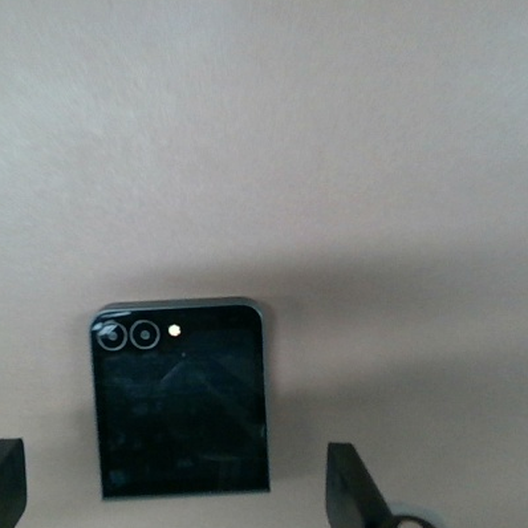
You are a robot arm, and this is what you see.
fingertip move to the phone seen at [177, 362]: left by 0.4 cm, then up by 1.6 cm, then forward by 4.7 cm
